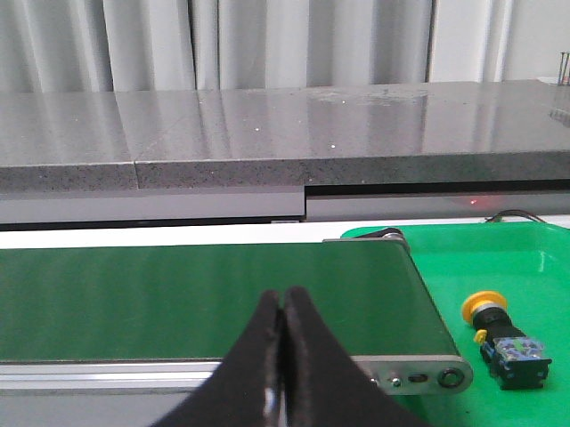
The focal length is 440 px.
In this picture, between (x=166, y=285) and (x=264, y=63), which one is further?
(x=264, y=63)

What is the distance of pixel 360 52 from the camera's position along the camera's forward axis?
109.7 centimetres

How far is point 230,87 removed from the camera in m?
1.12

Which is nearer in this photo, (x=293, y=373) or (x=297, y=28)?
(x=293, y=373)

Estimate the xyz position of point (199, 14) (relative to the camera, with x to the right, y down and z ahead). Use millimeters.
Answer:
(-195, -449, 1050)

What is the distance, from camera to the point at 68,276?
369 mm

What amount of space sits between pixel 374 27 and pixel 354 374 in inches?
44.08

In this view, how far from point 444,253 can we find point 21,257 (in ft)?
1.45

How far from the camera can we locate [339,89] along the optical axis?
3.496 ft

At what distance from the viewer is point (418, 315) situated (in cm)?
30.8

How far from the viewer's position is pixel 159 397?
291mm

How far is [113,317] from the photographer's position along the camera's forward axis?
1.039 feet

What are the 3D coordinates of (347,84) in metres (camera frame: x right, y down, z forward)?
(0.169, -0.307, 1.133)

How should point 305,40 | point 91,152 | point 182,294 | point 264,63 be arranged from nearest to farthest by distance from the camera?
point 182,294 → point 91,152 → point 305,40 → point 264,63

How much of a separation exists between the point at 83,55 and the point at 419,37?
840mm

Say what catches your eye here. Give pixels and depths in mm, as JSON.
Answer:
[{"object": "green tray", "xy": [525, 258], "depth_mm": 503}, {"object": "green conveyor belt", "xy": [206, 294], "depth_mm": 338}, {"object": "button", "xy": [500, 334], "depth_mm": 346}]

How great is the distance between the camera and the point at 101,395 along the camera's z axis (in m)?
0.29

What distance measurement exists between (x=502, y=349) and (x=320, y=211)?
0.32 meters
